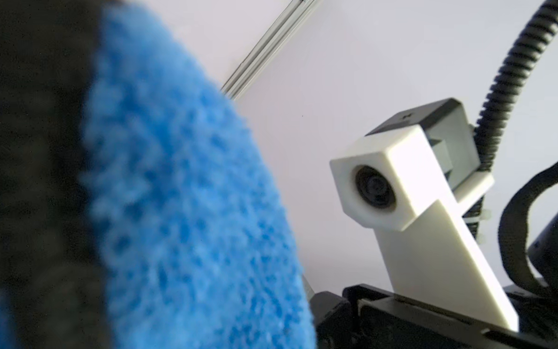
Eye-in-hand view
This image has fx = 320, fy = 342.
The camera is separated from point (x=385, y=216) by 4.3 inches.
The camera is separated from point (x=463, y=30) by 28.5 inches.
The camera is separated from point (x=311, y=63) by 31.9 inches.
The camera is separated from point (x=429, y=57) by 29.1 inches.
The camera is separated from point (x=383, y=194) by 4.2 inches.
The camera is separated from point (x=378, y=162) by 4.0 inches.
